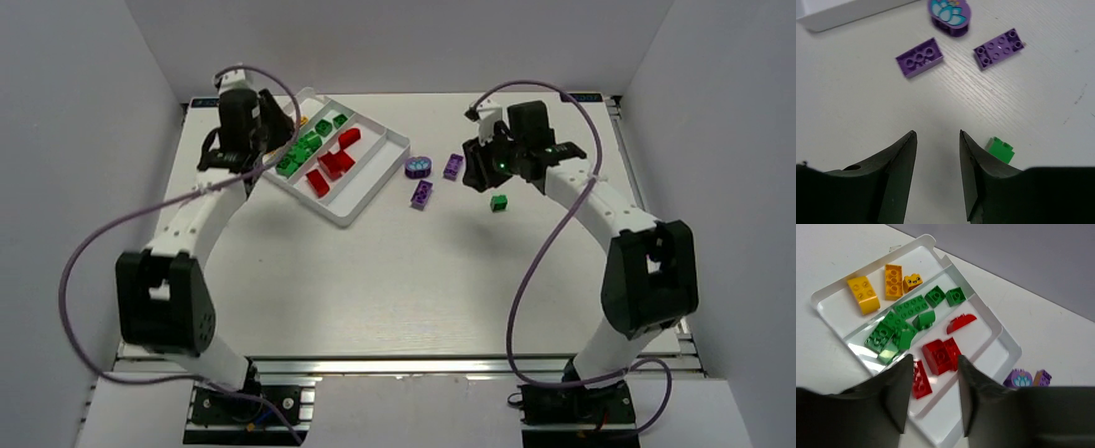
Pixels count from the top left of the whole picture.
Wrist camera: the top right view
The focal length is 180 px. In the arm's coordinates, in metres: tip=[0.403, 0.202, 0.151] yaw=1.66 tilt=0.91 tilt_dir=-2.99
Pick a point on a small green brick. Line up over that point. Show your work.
Small green brick: pixel (1000, 150)
Where the gripper would land: (949, 127)
Offset right in the image ≈ 0.071 m
Offset up in the image ≈ -0.028 m
Image right, in the arm's axes = (cos(yaw), sin(yaw)) = (cos(1.66), sin(1.66)) = (-0.089, 0.996)
Image up, in the arm's axes = (-sin(yaw), cos(yaw)) = (-0.996, -0.089)
Move = offset right × image right + offset up × image up = 0.071 × (-0.089, 0.996) + (-0.028) × (-0.996, -0.089) = (0.022, 0.073) m
Goal = tip + move = (0.403, 0.202) + (0.022, 0.073) = (0.425, 0.275) m
Length of the move = √(0.022² + 0.073²) = 0.076 m
Lined up to begin with (within 0.02 m)? 0.076 ≥ 0.02, so no
